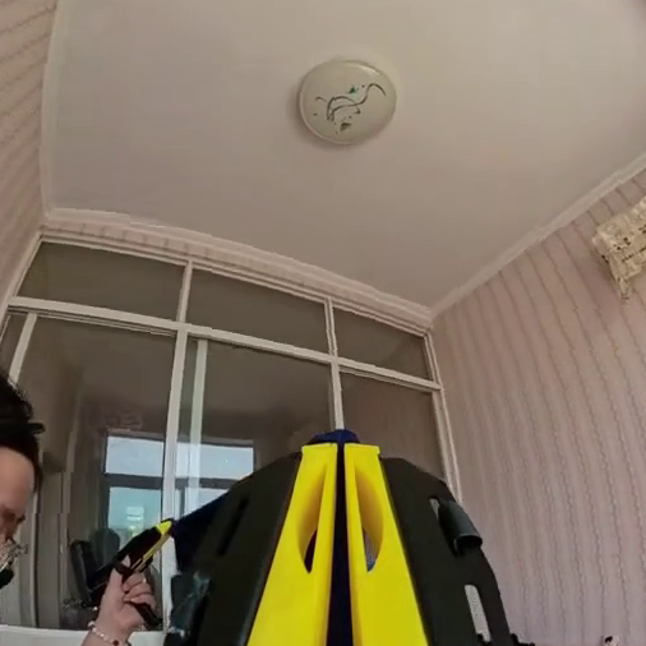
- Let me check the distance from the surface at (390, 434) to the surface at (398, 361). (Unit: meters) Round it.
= 0.6
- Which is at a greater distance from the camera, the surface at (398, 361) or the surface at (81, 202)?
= surface at (398, 361)
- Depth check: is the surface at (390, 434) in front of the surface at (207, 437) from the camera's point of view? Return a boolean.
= false
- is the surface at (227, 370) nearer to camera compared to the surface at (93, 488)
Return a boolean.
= false
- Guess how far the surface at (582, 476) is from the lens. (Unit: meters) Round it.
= 1.6
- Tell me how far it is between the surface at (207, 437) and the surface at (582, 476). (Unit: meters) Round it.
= 2.2
